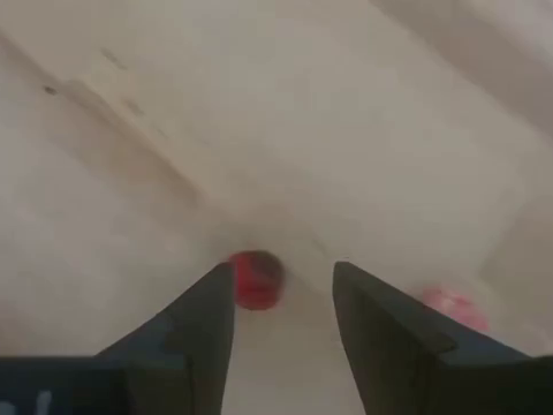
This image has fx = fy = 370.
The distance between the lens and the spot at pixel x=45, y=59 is 5.8 inches.
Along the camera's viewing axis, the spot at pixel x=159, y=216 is 5.8 inches out.
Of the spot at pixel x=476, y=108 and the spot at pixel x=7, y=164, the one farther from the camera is the spot at pixel x=476, y=108.
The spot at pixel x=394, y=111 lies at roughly 6.4 inches from the camera.
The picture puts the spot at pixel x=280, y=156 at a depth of 6.1 inches.
